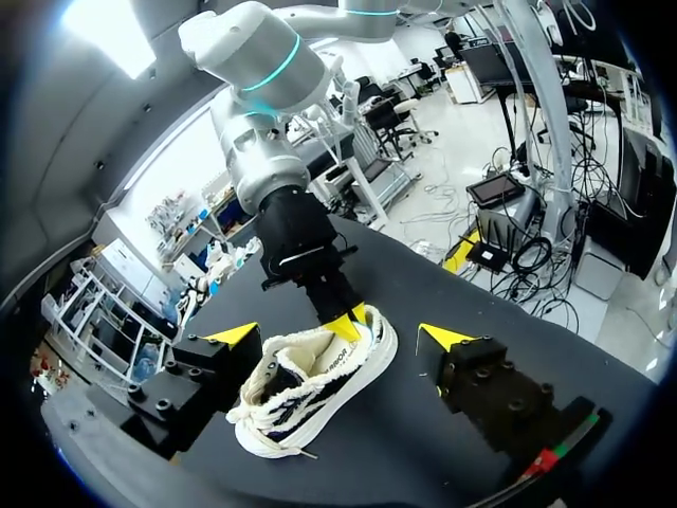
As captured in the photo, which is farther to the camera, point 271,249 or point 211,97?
point 211,97

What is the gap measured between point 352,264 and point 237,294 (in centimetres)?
36.9

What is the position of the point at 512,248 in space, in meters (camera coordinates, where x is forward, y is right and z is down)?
(0.803, 0.787, -0.002)

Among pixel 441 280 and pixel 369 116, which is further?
pixel 369 116

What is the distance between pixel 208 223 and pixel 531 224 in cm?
469.9

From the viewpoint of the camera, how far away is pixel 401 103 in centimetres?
234.3

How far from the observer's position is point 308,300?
15.32 inches

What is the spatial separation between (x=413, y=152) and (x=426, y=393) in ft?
8.708

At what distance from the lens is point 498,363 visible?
0.062 meters

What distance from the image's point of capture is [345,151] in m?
1.318

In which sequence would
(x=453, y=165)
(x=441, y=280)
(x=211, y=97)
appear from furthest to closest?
1. (x=211, y=97)
2. (x=453, y=165)
3. (x=441, y=280)

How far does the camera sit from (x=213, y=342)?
0.071 meters

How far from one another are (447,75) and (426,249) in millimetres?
3265

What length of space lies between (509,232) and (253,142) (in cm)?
100.1

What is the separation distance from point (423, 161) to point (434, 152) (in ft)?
0.633

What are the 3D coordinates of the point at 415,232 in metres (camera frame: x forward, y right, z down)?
(1.489, 0.517, -0.114)

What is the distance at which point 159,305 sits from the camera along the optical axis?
2751 mm

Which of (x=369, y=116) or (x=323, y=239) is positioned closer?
(x=323, y=239)

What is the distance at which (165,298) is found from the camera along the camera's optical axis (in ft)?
9.551

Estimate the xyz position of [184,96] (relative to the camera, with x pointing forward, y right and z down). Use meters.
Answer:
(2.752, -3.002, -2.927)

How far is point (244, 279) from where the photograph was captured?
23.82 inches

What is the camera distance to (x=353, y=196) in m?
2.049

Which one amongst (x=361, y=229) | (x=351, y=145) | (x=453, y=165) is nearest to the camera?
(x=361, y=229)
